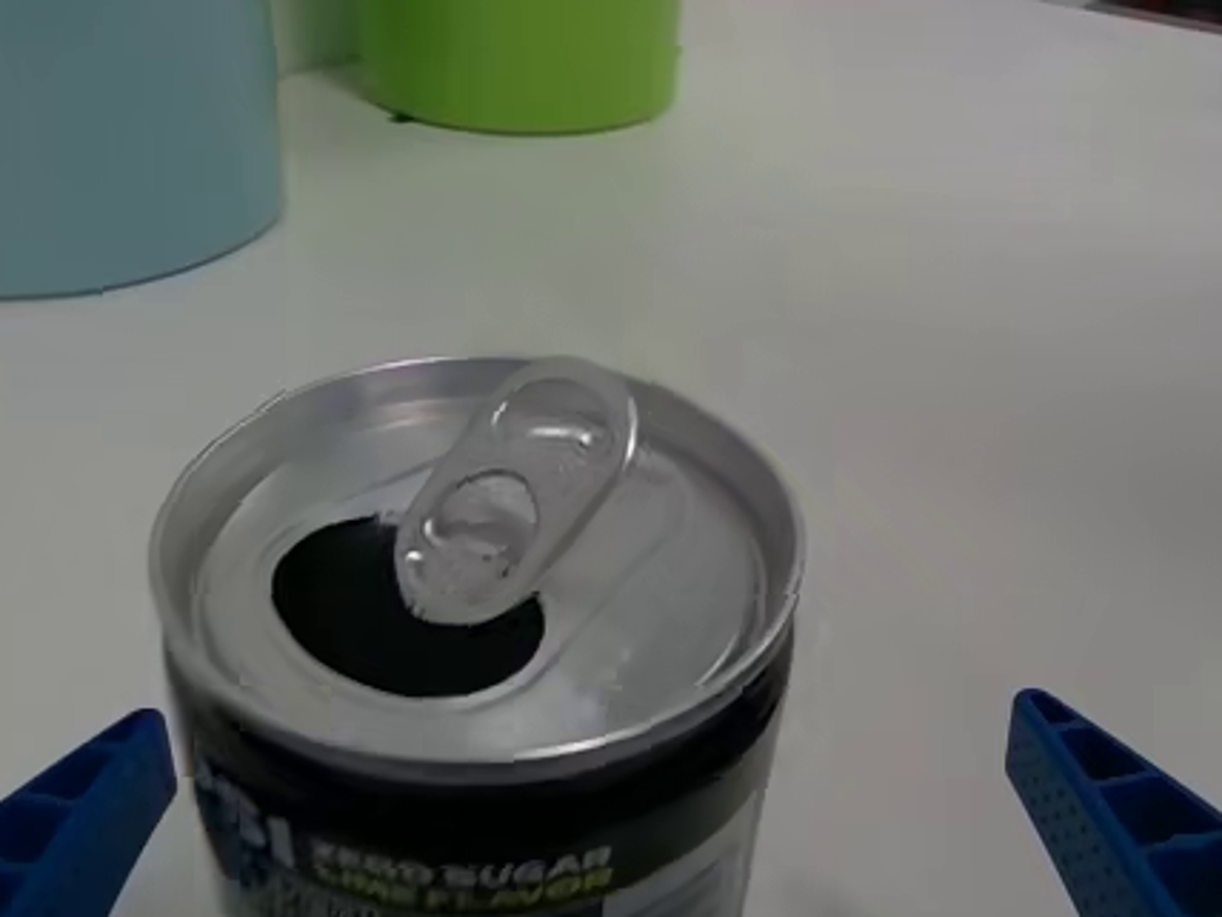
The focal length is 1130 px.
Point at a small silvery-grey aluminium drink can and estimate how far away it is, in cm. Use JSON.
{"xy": [478, 744], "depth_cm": 7.6}
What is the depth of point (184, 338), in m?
0.326
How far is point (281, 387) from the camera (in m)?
0.306
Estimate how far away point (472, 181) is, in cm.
44.2
